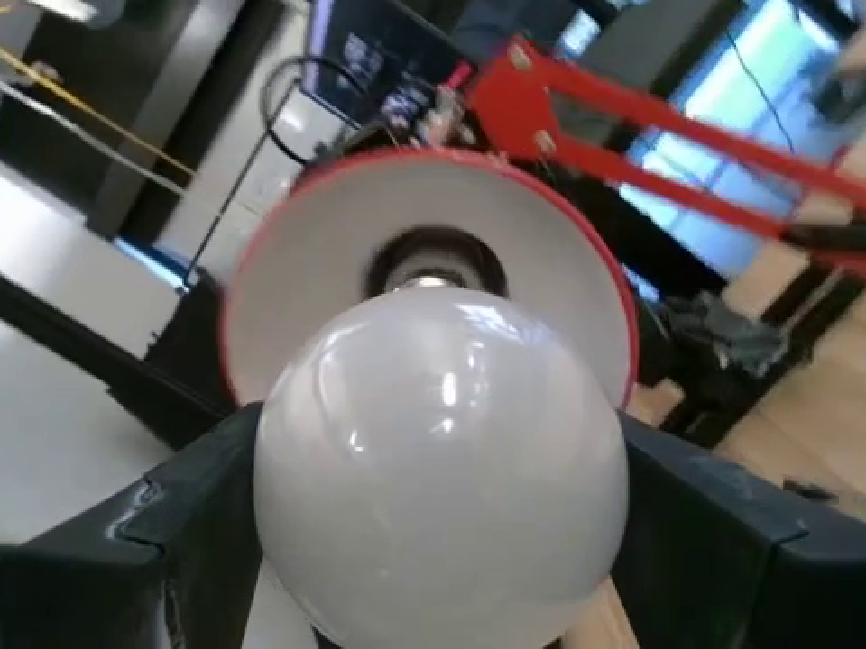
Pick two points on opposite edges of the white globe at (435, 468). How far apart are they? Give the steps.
Real span ≈ 5.3 cm
Opposite edges: (255, 468), (625, 468)
Span in the image = 625 − 255 = 370 px
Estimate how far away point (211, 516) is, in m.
0.07
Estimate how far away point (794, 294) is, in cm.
65.5
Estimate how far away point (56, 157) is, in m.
3.30
